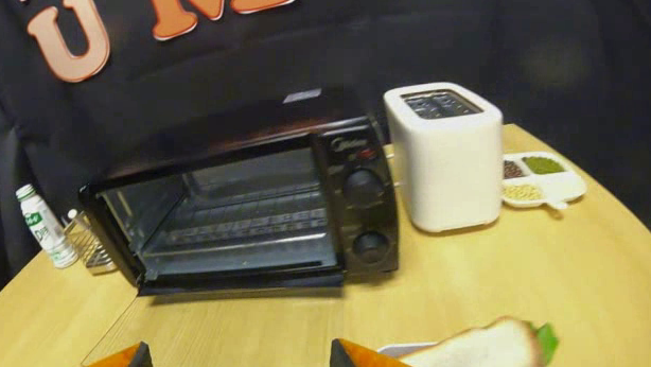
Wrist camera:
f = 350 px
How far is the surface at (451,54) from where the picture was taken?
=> 65.5 cm.
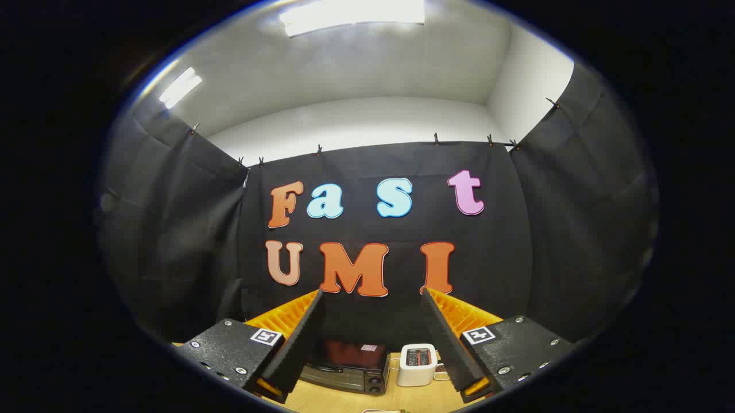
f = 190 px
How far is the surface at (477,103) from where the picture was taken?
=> 184.0 cm.
